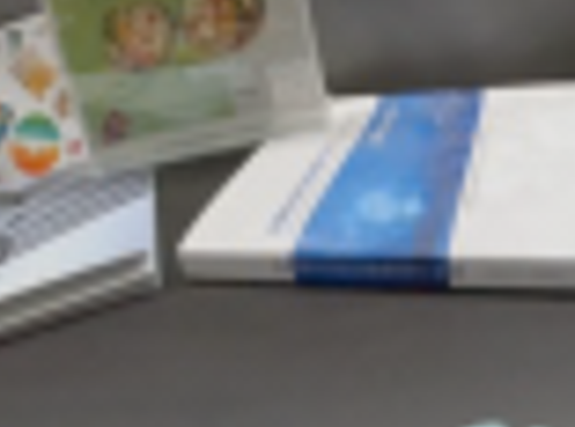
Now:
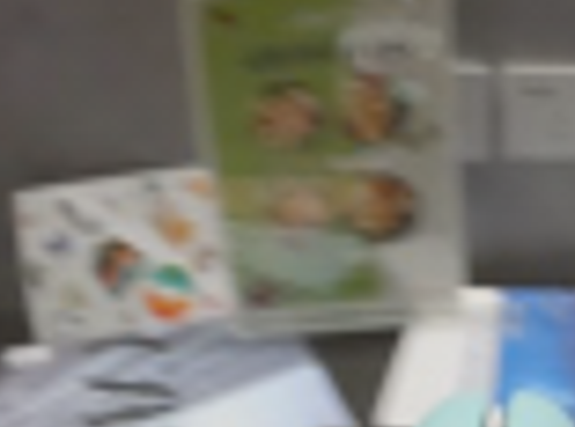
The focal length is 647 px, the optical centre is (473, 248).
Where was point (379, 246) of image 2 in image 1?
[227, 58]
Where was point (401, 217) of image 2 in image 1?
[246, 20]
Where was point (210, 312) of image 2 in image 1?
[73, 158]
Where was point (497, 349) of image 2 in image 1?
[349, 156]
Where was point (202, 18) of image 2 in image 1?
out of view
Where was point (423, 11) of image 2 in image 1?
out of view
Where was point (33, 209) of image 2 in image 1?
out of view
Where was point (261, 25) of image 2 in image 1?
out of view
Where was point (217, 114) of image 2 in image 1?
out of view
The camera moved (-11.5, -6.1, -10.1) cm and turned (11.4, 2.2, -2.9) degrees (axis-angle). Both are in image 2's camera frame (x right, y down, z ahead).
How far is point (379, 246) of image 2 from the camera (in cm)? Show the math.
Same point in image 1: (227, 58)
Lens distortion: too large to triangulate
Estimated depth ≈ 55.0 cm
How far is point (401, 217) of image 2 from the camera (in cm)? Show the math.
Same point in image 1: (246, 20)
Lens distortion: too large to triangulate
Estimated depth ≈ 54.3 cm
